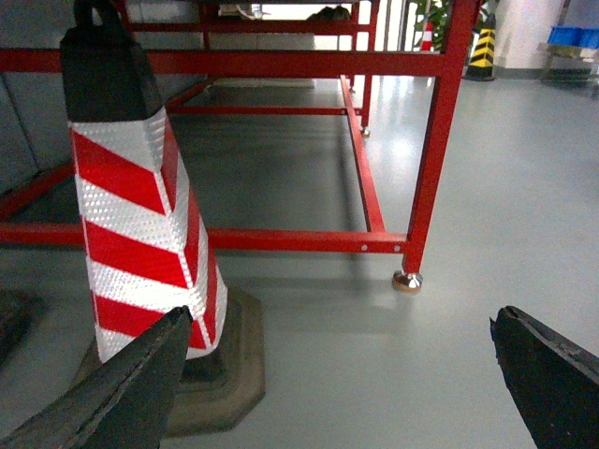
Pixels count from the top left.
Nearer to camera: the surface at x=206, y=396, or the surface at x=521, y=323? The surface at x=521, y=323.
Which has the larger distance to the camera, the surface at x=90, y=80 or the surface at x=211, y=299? The surface at x=211, y=299.
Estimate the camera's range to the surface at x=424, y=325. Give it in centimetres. 90.3 cm.
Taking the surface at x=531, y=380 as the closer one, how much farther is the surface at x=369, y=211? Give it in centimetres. 101.3 cm.
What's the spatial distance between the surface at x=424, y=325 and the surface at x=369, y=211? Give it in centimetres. 35.9 cm.
